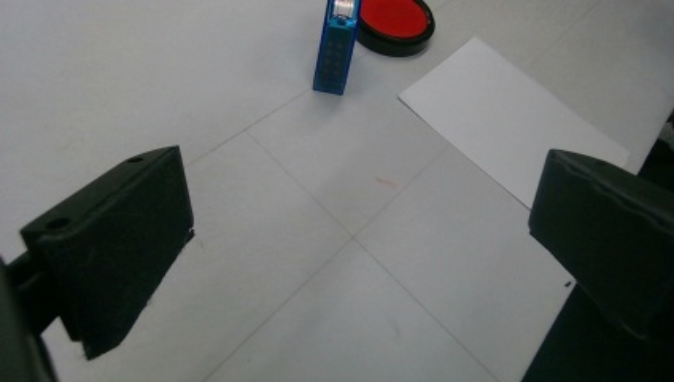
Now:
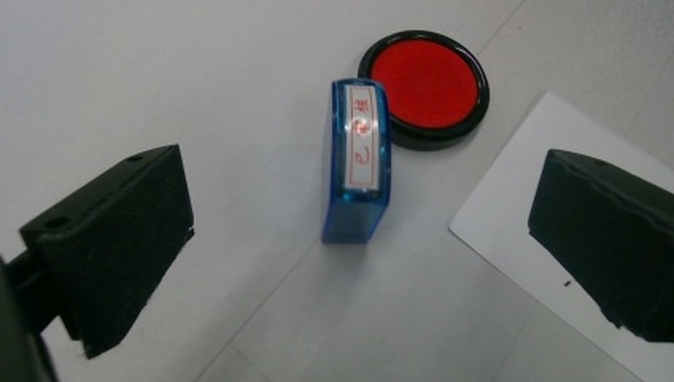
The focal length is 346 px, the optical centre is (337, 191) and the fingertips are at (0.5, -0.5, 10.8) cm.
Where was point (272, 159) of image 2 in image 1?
[285, 43]
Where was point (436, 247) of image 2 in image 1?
[387, 104]
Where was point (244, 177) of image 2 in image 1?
[264, 49]
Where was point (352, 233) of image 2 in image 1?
[331, 86]
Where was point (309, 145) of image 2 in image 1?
[310, 39]
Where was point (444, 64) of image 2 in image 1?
[404, 3]
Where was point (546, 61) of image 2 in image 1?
[477, 22]
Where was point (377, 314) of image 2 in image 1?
[344, 132]
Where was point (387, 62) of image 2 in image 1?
out of view
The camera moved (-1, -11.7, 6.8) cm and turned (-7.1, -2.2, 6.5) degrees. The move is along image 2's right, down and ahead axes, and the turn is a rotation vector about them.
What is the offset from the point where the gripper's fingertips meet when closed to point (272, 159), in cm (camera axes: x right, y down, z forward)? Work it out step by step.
Same point in image 1: (285, 43)
Lens distortion: small
Without the rotation = (285, 43) rotated by (7.1, 2.2, -6.5) degrees = (276, -3)
Disparity in y = -3 − 159 = -162 px
Pixels from centre = -3 − 191 = -194 px
Depth = (focal length × move down − pixels from centre × move ahead) / disparity = (346 × (-11.7) − (-194) × 6.8) / (-162) = (-4048.2 − (-1319.2)) / (-162) = -2729 / (-162) = 16.8 cm
Right of the camera = (x − centre x) × depth / focal length = (272 − 337) × 16.8 / 346 = -3.2 cm
Down from the camera = (y − centre y) × depth / focal length = (159 − 191) × 16.8 / 346 = -1.6 cm
From the fingertips = (right, down, depth) − fingertips = (-3.2, -1.6, 16.8) − (0.5, -0.5, 10.8) = (-3.7, -1.1, 6.0) cm
Between the fingers? no
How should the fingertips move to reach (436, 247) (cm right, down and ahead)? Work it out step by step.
Same point in image 1: (387, 104)
Lens distortion: small
Without the rotation = (387, 104) rotated by (7.1, 2.2, -6.5) degrees = (390, 50)
Disparity in y = 50 − 247 = -197 px
Pixels from centre = 50 − 191 = -141 px
Depth = (focal length × move down − pixels from centre × move ahead) / disparity = (346 × (-11.7) − (-141) × 6.8) / (-197) = (-4048.2 − (-958.8)) / (-197) = -3089.4 / (-197) = 15.7 cm
Right of the camera = (x − centre x) × depth / focal length = (436 − 337) × 15.7 / 346 = 4.5 cm
Down from the camera = (y − centre y) × depth / focal length = (247 − 191) × 15.7 / 346 = 2.5 cm
From the fingertips = (right, down, depth) − fingertips = (4.5, 2.5, 15.7) − (0.5, -0.5, 10.8) = (4.0, 3.0, 4.9) cm
Between the fingers? no
